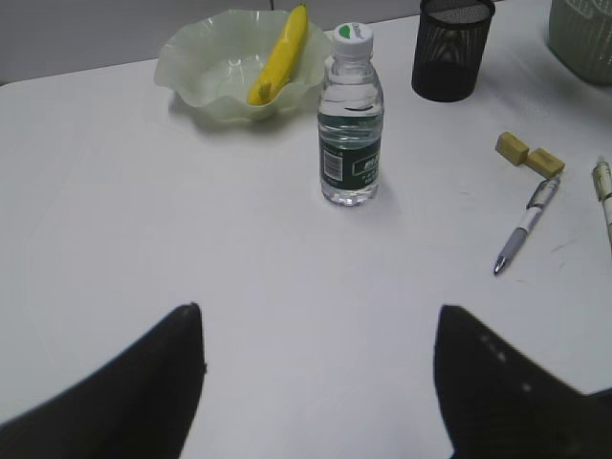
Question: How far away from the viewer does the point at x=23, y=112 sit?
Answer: 59.8 centimeters

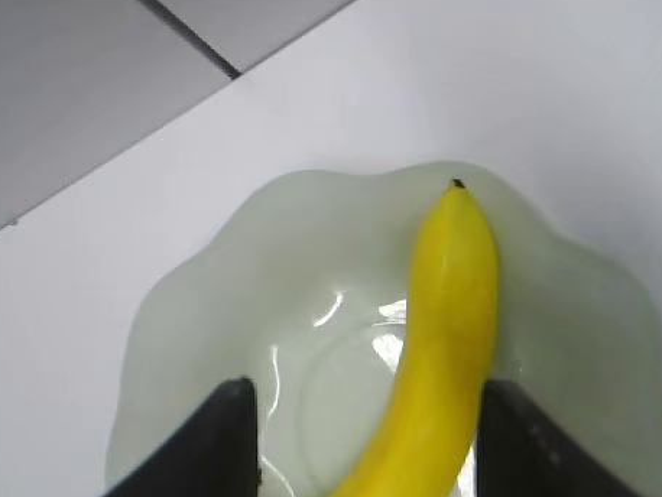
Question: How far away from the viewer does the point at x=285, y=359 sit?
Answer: 31.4 centimeters

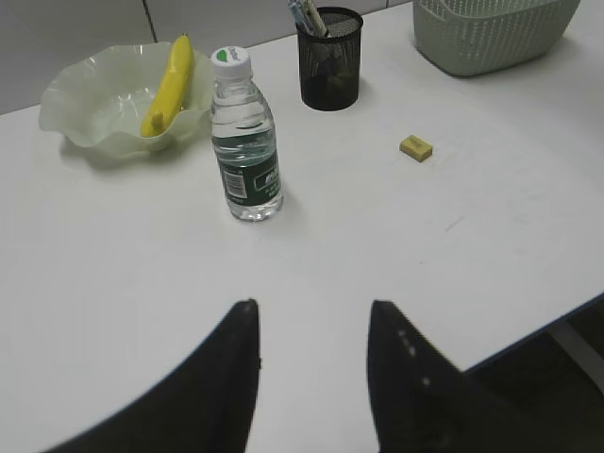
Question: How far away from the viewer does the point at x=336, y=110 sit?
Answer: 60.1 centimeters

